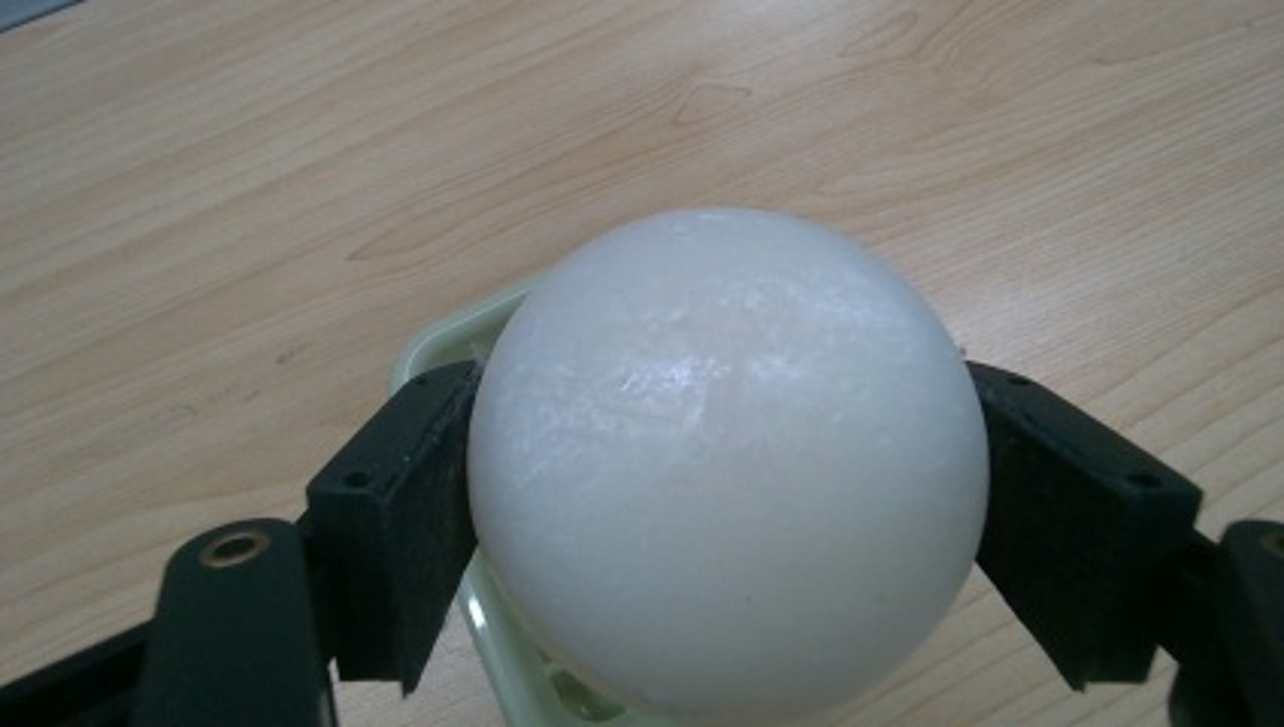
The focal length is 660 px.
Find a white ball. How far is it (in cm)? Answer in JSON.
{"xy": [728, 477], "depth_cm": 6.8}
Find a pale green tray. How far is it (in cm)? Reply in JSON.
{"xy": [546, 701], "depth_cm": 14.7}
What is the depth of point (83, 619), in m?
0.189
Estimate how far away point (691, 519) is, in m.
0.068
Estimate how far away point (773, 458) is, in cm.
6.8
